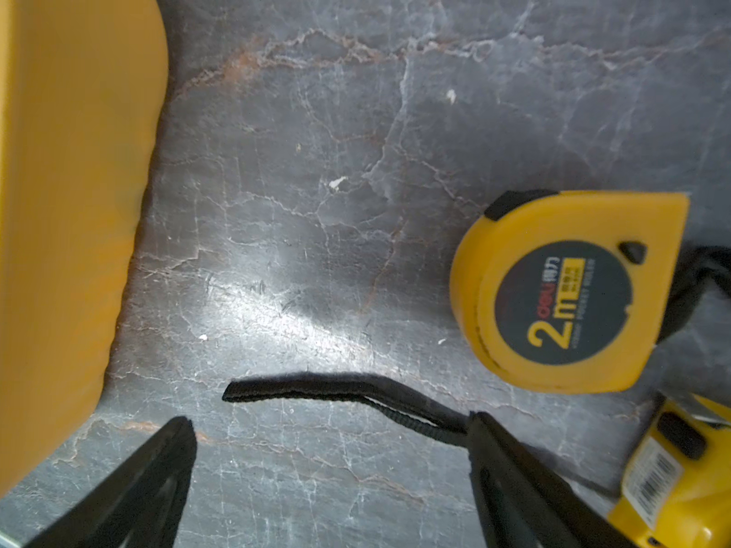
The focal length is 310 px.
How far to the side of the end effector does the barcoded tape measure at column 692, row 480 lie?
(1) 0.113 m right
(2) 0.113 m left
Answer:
(1) 0.113 m right
